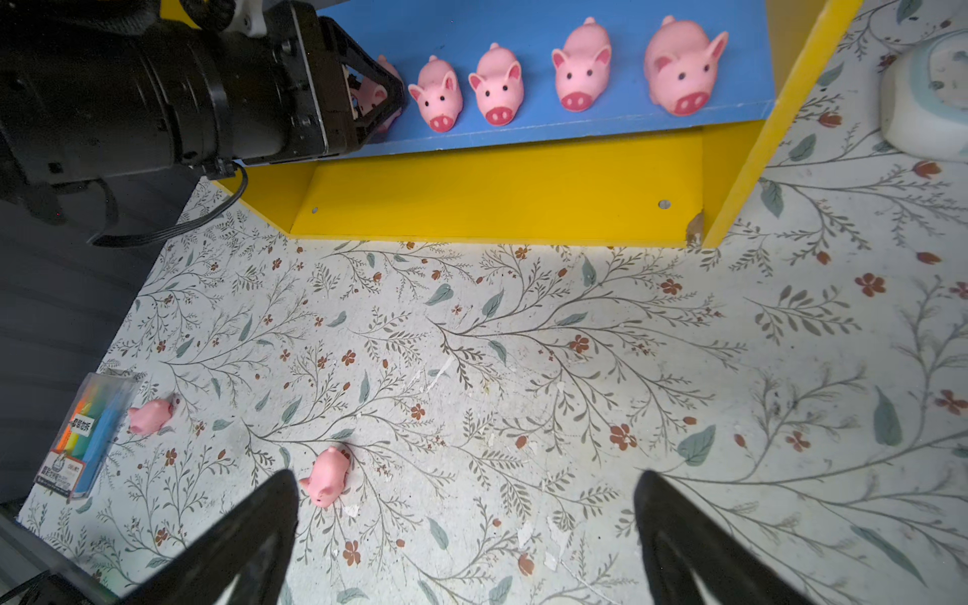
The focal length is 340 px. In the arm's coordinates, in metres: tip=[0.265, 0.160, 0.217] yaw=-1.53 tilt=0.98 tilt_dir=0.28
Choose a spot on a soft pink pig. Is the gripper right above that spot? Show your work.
Soft pink pig: pixel (683, 55)
Going straight down, the gripper lands at: (548, 480)
Gap right in the picture ≈ 0.109 m
Gap up in the picture ≈ 0.182 m
Picture right, in the arm's axes = (cos(yaw), sin(yaw)) = (cos(-1.53), sin(-1.53)) = (0.041, -0.999)
Picture up, in the arm's axes = (-sin(yaw), cos(yaw)) = (0.999, 0.041)
Move = gap right * picture right + gap up * picture up = 0.109 * (0.041, -0.999) + 0.182 * (0.999, 0.041) = (0.186, -0.101) m
New position = tip + move = (0.265, 0.160) + (0.186, -0.101) = (0.451, 0.059) m
Distance to move = sqrt(0.186^2 + (-0.101)^2) = 0.212 m
Lined up (within 0.02 m)? 0.212 >= 0.02, so no
